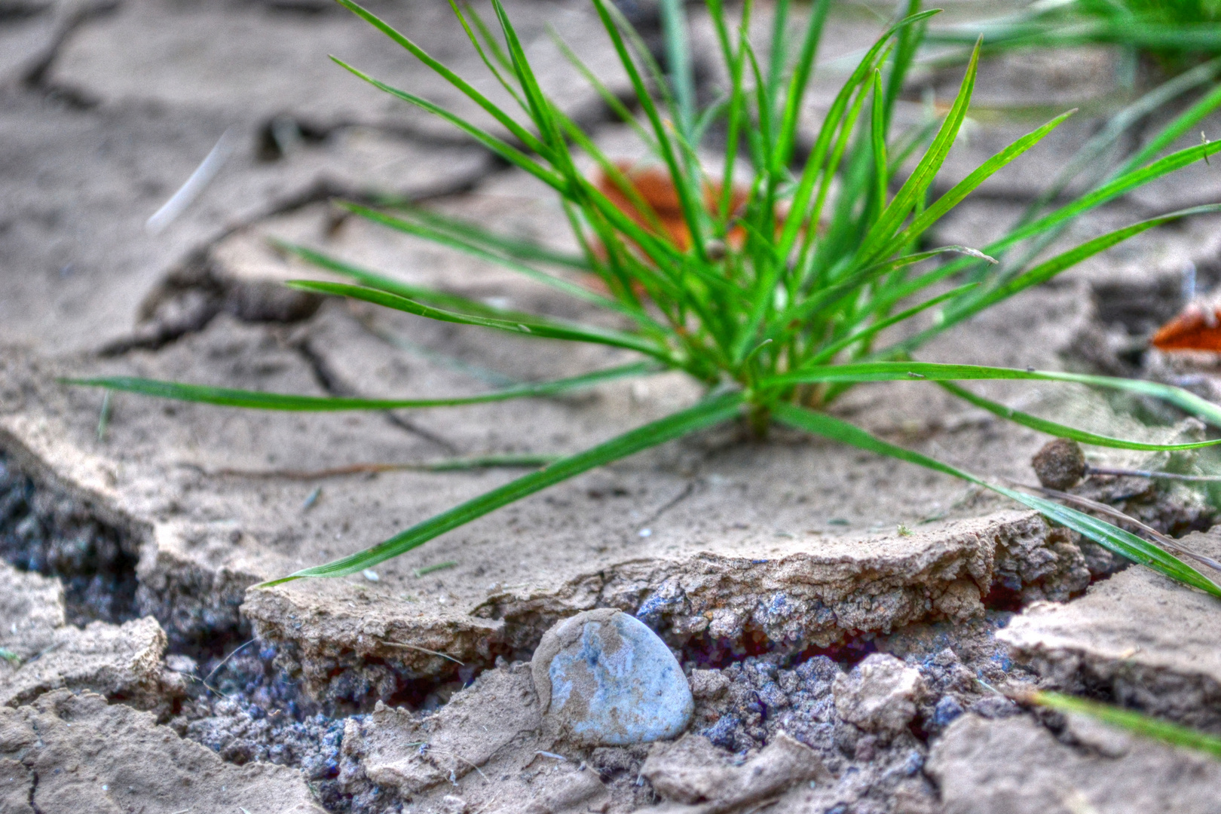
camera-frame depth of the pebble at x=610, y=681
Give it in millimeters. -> 184 millimeters.
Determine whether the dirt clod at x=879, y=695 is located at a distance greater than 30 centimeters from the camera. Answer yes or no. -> No.
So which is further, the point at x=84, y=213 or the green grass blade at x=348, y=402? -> The point at x=84, y=213.
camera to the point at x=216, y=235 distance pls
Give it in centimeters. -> 32.5 centimeters.
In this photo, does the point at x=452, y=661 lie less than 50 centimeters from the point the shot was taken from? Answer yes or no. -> Yes.
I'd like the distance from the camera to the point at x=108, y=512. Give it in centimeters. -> 22.7 centimeters.
